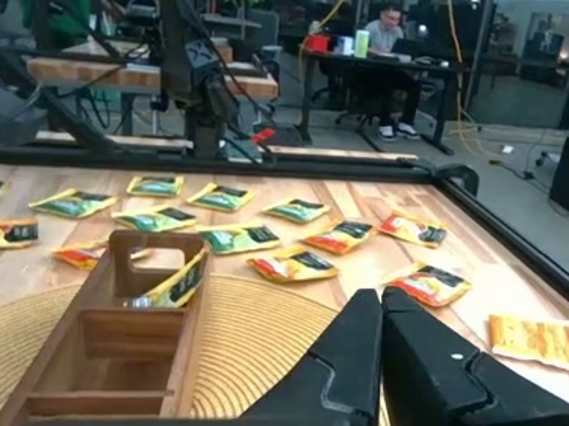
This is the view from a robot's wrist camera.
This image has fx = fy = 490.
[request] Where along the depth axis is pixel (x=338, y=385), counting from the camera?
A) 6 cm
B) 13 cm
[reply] A)
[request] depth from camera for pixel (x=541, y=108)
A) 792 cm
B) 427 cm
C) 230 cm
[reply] B)
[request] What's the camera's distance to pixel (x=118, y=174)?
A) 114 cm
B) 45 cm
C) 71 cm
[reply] C)
